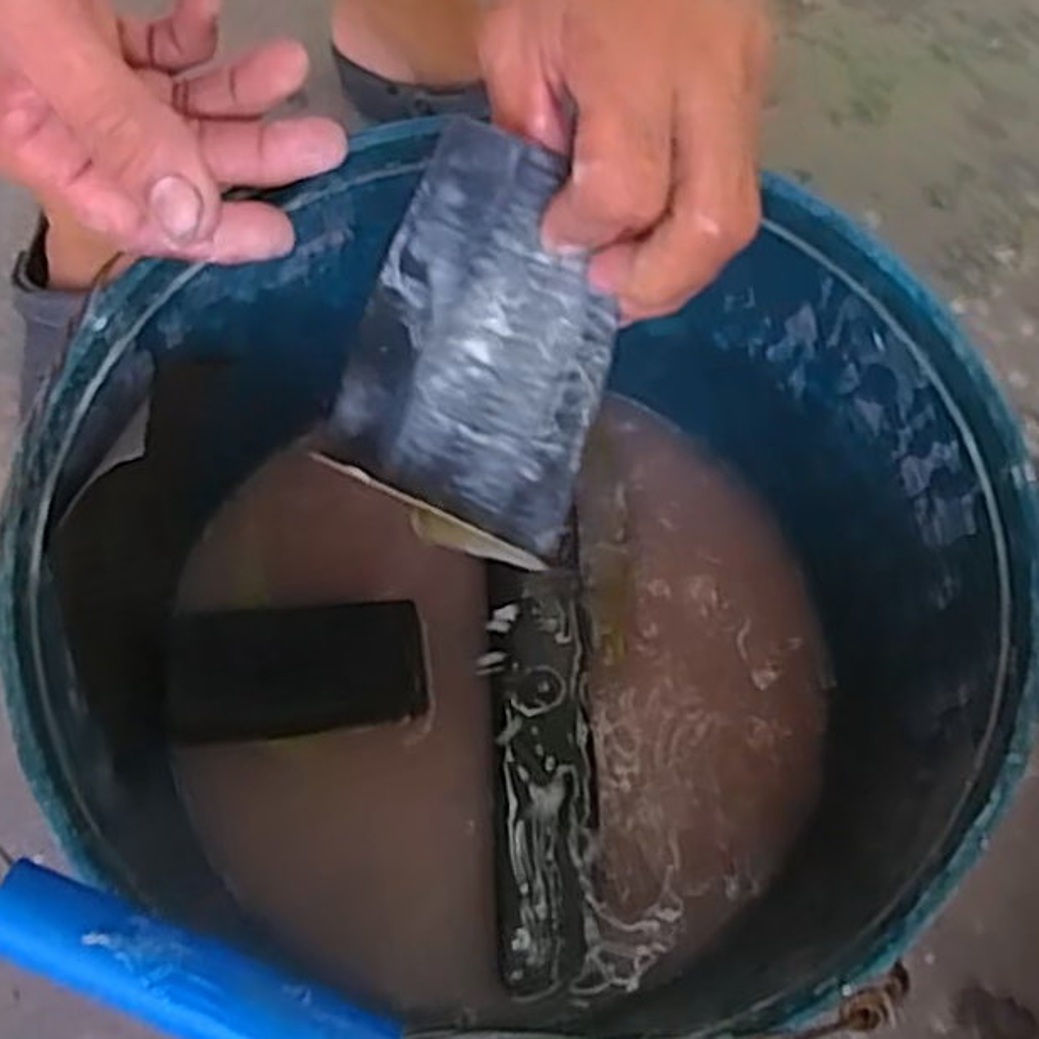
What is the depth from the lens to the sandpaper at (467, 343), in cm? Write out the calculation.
Edge pixels: (566, 161), (432, 516)
Physical size across the line of sight ≈ 10.8 cm
Size in pixels = √((566 - 432)² + (516 - 161)²) = 379 px
Focal length ≈ 1130 px
Depth = focal length × physical size / size in pixels = 1130 × 10.8 / 379 = 32.2 cm
